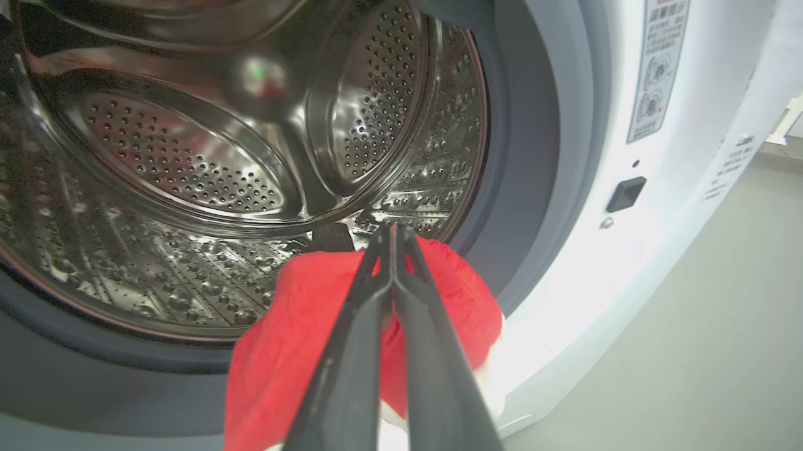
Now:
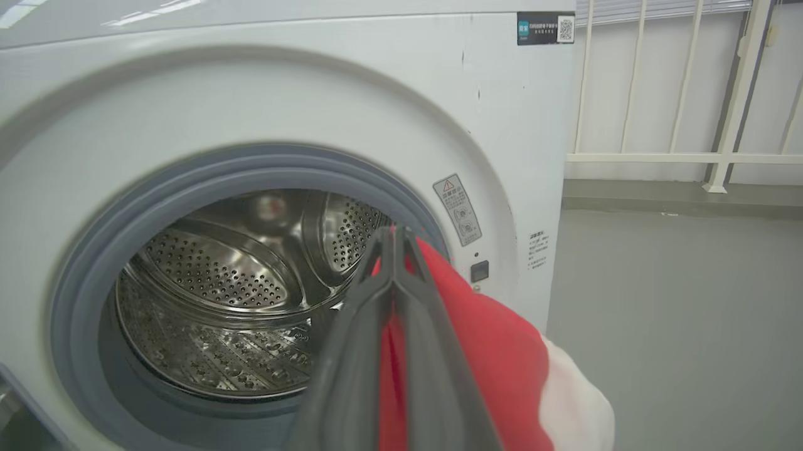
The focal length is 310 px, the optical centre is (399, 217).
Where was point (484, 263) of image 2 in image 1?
[639, 181]
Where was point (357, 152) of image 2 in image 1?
out of view
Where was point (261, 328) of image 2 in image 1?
[251, 238]
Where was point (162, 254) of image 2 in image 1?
[110, 129]
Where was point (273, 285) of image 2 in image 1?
[266, 187]
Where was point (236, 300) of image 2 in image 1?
[217, 201]
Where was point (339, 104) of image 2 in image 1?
out of view
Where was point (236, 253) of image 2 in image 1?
[215, 138]
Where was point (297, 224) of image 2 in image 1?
[299, 106]
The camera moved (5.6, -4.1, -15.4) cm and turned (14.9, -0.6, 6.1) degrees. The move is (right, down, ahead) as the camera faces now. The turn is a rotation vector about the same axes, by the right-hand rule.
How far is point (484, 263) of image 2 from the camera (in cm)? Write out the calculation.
Match in image 1: (639, 181)
Lens distortion: small
With the camera's turn undone = (639, 181) rotated by (-14.9, 0.6, -6.1) degrees = (642, 236)
Shift in x = 642 − 484 = 158 px
Pixels from centre = 642 − 399 = 243 px
Depth = (focal length × move right − pixels from centre × move ahead) ÷ shift = (310 × 5.6 − 243 × (-15.4)) ÷ 158 = (1736 − (-3742.2)) ÷ 158 = 5478.2 ÷ 158 = 34.7 cm
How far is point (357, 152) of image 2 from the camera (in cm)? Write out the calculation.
Match in image 1: out of view, so can't triangulate
Depth ≈ 24.7 cm
